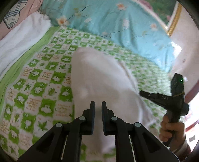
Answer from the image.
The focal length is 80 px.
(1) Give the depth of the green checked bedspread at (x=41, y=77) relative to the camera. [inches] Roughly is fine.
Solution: 7
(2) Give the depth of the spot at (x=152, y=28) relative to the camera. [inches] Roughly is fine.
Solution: 15
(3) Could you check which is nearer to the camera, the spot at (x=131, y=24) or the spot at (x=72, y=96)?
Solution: spot at (x=72, y=96)
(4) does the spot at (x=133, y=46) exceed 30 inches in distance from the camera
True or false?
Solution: false
